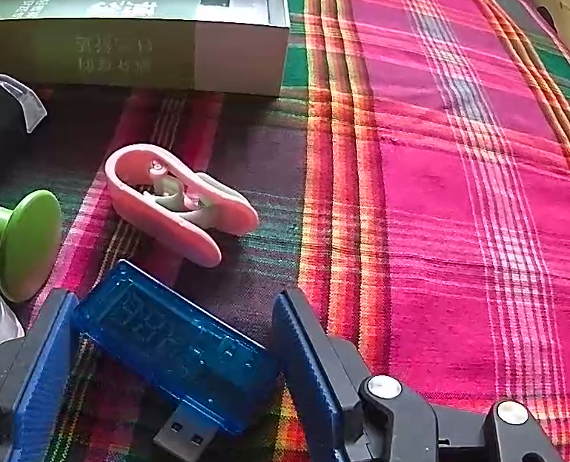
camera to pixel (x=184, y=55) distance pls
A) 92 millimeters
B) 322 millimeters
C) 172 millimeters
C) 172 millimeters
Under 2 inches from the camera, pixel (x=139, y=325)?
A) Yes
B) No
B) No
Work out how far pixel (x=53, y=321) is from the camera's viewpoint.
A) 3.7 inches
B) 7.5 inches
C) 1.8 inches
A) 3.7 inches
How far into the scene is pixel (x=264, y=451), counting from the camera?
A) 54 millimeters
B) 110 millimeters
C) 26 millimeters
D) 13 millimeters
B) 110 millimeters
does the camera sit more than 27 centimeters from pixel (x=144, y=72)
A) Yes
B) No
B) No
